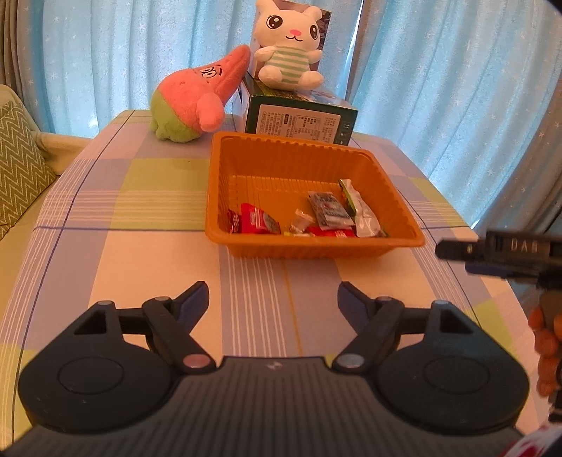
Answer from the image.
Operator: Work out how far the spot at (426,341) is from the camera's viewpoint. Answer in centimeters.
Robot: 6.1 centimeters
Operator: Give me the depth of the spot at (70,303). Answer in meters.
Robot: 0.208 meters
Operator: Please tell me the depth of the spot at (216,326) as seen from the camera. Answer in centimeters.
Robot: 23.9 centimeters
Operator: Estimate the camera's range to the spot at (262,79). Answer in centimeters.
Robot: 38.0 centimeters
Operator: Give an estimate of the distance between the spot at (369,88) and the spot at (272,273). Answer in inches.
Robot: 27.4 inches
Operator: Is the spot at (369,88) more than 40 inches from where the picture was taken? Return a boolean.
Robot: False
